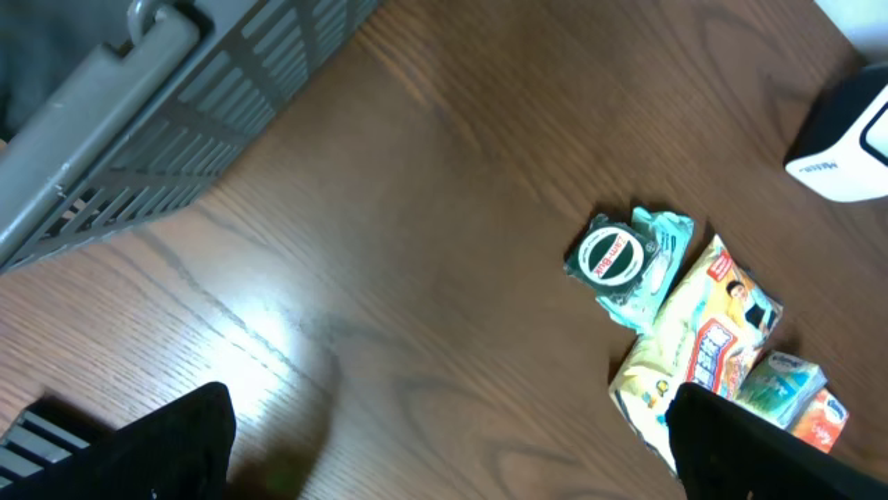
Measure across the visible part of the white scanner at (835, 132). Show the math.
Physical size ≈ 12.1 cm
Edge pixels: (835, 85), (835, 200)
Apparent size = 200 − 85 = 115 px
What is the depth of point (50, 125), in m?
0.120
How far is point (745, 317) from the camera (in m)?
0.441
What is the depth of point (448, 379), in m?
0.432
